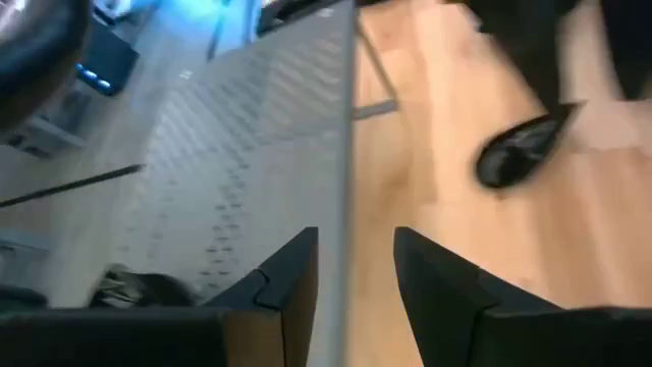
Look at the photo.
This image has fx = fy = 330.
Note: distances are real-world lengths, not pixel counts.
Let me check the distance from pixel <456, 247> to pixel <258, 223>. 17.2 cm
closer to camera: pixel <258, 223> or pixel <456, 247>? Pixel <258, 223>
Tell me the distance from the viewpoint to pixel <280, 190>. 21.9 cm
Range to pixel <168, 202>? 27.3 cm
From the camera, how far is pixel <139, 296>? 18.7 cm
